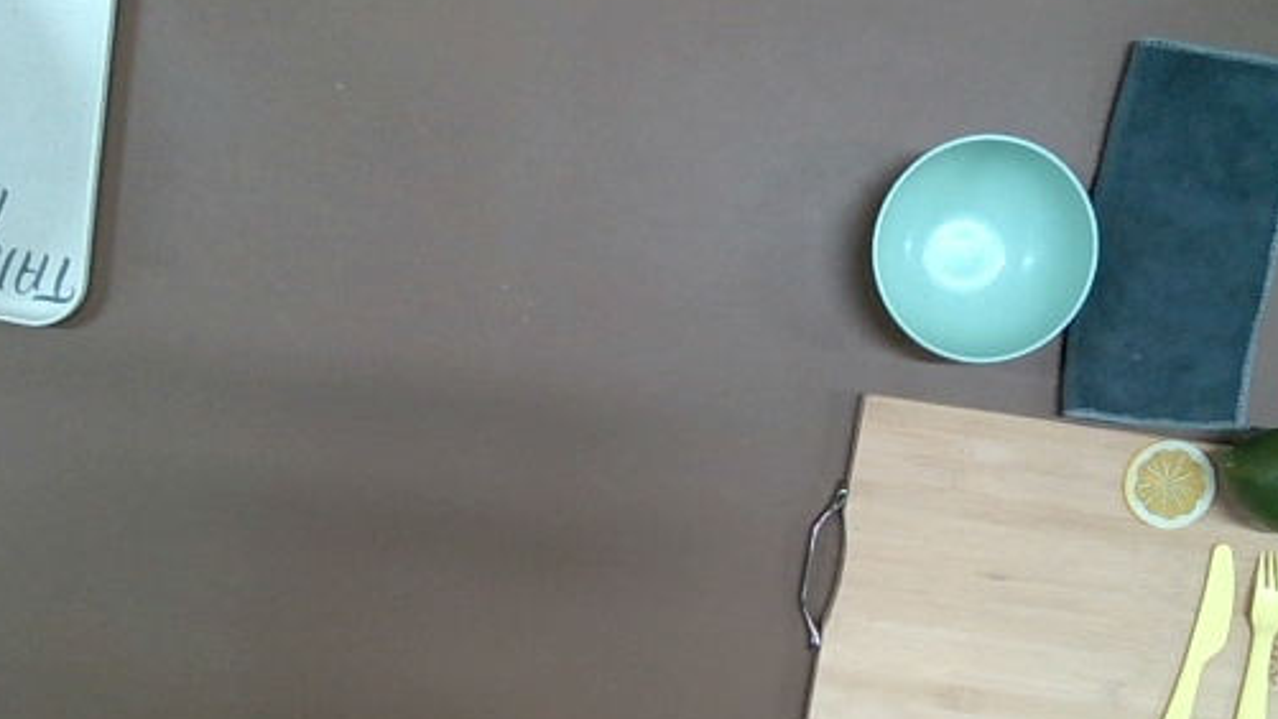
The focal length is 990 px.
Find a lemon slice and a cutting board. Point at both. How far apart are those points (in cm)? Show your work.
Lemon slice: at (1169, 485), depth ≈ 63.4 cm
Cutting board: at (1011, 618), depth ≈ 64.9 cm
Difference across the image ≈ 13.2 cm
Depth difference = 64.9 − 63.4 = 1.5 cm
Total distance = √(difference across the image² + depth difference²) = √(13.2² + 1.5²) = 13.3 cm
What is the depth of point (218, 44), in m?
0.620
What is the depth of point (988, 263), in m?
0.616
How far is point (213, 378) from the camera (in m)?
0.648
